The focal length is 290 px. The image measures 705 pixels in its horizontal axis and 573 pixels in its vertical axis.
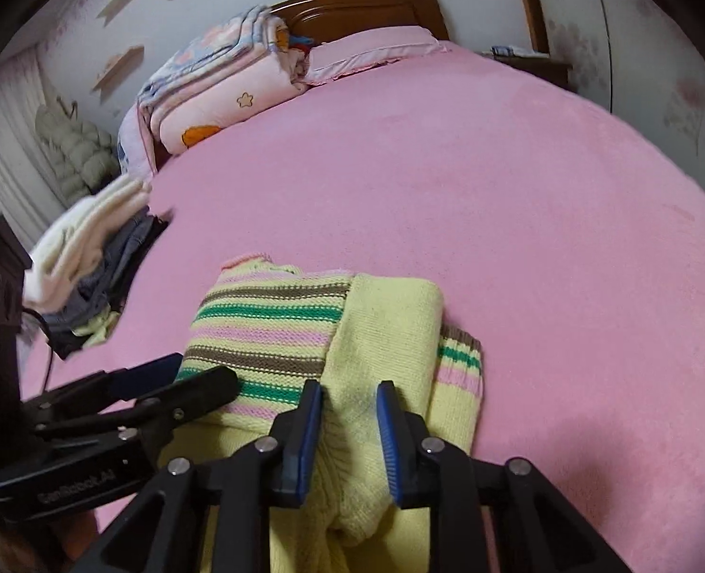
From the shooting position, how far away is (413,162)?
0.955 ft

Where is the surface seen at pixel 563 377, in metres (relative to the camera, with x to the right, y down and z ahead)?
(0.104, 0.042, 0.110)

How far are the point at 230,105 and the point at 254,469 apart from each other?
115.3 cm

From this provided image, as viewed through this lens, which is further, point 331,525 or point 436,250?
point 436,250

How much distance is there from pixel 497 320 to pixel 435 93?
0.514 m

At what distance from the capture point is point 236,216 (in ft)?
1.129

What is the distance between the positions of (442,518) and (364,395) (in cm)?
7.3

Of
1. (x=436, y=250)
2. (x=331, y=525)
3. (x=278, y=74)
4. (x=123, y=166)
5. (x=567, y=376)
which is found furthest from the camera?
(x=123, y=166)

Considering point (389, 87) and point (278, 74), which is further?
point (278, 74)

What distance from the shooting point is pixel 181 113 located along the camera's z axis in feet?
2.802

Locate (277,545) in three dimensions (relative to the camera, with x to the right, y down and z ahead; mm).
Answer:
(-28, 94, 73)

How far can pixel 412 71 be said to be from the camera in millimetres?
680

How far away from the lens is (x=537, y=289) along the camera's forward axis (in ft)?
0.486

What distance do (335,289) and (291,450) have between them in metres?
0.091

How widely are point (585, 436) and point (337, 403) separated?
0.118m

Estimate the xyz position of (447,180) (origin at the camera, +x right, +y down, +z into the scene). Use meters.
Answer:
(0.088, -0.101, 0.250)

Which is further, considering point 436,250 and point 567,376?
point 436,250

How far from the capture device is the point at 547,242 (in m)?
0.168

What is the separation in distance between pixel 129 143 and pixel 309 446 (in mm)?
1377

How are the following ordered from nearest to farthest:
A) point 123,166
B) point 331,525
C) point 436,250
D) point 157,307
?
point 331,525
point 436,250
point 157,307
point 123,166

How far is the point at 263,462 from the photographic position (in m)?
0.065

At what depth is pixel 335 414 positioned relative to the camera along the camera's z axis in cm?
11.3

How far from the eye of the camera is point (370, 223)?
0.785ft
